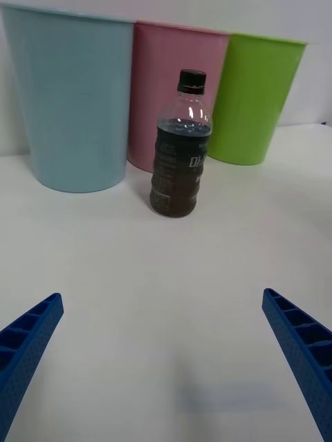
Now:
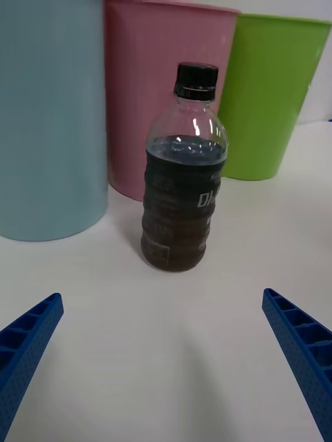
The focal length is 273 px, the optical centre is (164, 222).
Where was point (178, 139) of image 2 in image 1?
[179, 120]
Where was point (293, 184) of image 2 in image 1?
[276, 170]
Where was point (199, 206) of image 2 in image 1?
[190, 166]
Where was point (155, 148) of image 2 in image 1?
[163, 126]
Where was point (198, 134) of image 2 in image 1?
[192, 117]
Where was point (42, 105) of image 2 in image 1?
[91, 93]
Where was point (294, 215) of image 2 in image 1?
[271, 191]
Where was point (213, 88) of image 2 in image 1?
[202, 86]
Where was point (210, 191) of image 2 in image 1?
[198, 156]
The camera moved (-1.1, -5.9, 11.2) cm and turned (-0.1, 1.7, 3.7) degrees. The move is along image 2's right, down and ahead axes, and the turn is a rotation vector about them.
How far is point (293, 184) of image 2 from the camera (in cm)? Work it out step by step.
Same point in image 1: (276, 170)
Lens distortion: small
With the camera's turn undone = (276, 170) rotated by (0.1, -1.7, -3.7) degrees = (263, 163)
Shift in x = 263 − 293 = -30 px
Pixels from centre = 263 − 164 = 99 px
Depth = (focal length × move right − pixels from centre × move ahead) ÷ shift = (273 × (-1.1) − 99 × 11.2) ÷ (-30) = (-300.3 − 1108.8) ÷ (-30) = -1409.1 ÷ (-30) = 47.0 cm
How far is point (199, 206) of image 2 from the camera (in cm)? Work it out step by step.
Same point in image 1: (190, 166)
Lens distortion: small
With the camera's turn undone = (190, 166) rotated by (0.1, -1.7, -3.7) degrees = (178, 164)
Shift in y = 164 − 206 = -42 px
Pixels from centre = 164 − 222 = -58 px
Depth = (focal length × move down − pixels from centre × move ahead) ÷ shift = (273 × (-5.9) − (-58) × 11.2) ÷ (-42) = (-1610.7 − (-649.6)) ÷ (-42) = -961.1 ÷ (-42) = 22.9 cm
